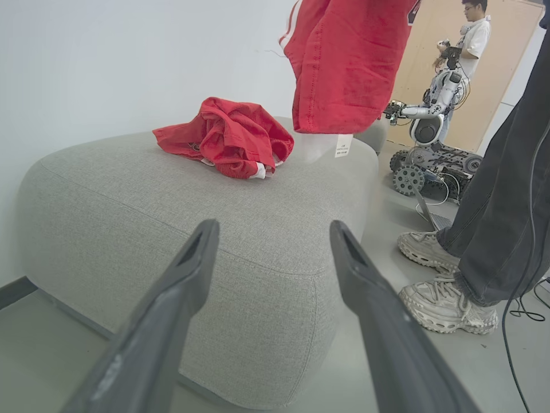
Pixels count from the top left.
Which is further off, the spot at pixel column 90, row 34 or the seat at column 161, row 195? the spot at pixel column 90, row 34
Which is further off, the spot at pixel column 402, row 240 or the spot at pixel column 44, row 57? the spot at pixel column 402, row 240
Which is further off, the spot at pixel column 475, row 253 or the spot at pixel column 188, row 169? the spot at pixel column 475, row 253
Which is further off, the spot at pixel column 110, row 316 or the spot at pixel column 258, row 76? the spot at pixel column 258, row 76
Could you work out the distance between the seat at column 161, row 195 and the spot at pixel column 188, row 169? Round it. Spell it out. eight centimetres
